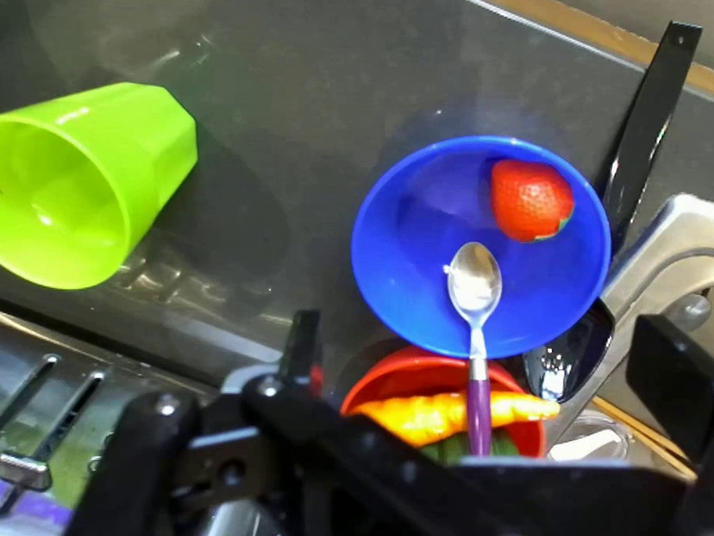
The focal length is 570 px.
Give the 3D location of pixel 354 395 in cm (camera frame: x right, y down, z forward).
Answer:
(-0.2, 8.5, 38.1)

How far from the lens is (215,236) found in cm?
38.7

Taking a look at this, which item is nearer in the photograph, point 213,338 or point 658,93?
point 658,93

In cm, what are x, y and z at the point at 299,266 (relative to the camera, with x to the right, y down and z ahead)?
(-3.9, -0.1, 38.9)

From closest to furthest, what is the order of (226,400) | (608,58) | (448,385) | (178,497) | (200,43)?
1. (178,497)
2. (226,400)
3. (608,58)
4. (200,43)
5. (448,385)

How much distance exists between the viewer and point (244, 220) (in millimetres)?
378

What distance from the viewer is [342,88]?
326 mm

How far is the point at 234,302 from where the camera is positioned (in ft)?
1.353

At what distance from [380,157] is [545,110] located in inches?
3.80

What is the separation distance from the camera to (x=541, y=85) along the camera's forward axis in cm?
30.9

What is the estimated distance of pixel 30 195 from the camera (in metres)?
0.312

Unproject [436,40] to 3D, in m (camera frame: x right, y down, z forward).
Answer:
(0.042, -0.121, 0.306)

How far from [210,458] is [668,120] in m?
0.297

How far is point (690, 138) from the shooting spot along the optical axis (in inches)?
12.53

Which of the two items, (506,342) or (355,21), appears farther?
(506,342)

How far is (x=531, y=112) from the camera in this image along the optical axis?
1.037 feet

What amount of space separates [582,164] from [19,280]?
0.402 m

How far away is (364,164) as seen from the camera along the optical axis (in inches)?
13.63

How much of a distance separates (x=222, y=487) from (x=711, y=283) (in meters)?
0.351

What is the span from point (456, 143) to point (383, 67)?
0.060m

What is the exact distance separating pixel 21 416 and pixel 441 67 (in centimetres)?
33.1

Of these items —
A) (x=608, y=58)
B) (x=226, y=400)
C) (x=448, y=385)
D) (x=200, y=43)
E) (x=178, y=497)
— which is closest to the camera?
(x=178, y=497)
